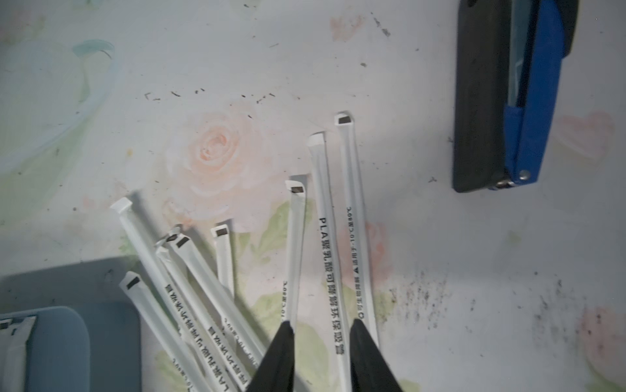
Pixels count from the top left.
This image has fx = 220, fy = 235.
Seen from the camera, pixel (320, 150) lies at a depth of 19.0 centimeters.
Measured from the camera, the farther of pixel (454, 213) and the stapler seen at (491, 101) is pixel (454, 213).
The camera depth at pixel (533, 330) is 15.0 centimeters.
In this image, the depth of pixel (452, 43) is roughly 18.9 centimeters.
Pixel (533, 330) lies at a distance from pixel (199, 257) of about 25.1 centimeters.
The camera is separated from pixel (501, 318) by 15.3 centimeters.
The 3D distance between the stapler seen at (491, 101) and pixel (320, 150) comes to 12.2 centimeters.
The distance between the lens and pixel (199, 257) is 18.3 centimeters.
